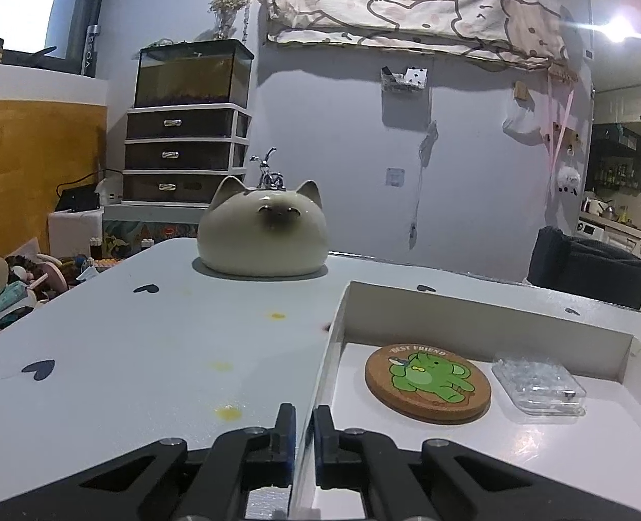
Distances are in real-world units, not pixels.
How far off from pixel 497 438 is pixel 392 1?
1.242 metres

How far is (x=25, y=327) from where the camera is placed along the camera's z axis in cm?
28.3

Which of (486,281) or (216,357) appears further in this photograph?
(486,281)

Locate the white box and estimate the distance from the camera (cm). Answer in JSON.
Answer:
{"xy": [487, 321], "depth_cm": 32.1}

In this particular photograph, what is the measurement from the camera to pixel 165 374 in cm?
25.1

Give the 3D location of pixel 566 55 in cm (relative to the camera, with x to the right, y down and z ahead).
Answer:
(78.8, -70.6, 92.8)

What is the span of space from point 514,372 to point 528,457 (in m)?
0.100

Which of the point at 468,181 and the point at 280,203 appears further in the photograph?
the point at 468,181

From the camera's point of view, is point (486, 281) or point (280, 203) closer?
point (280, 203)

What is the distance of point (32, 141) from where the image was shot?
0.850m

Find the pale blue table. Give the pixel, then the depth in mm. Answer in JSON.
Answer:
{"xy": [102, 341], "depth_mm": 283}

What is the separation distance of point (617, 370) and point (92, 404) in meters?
0.471

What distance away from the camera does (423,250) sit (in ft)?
4.021

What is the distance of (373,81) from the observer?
43.79 inches

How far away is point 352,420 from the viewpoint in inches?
8.85

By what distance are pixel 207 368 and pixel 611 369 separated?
391mm

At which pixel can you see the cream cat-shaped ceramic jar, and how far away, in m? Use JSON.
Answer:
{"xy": [262, 230], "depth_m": 0.463}

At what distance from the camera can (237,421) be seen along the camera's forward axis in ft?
0.701

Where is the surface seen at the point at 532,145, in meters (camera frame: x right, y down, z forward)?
(0.695, -0.405, 1.098)

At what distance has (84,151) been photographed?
1.106m
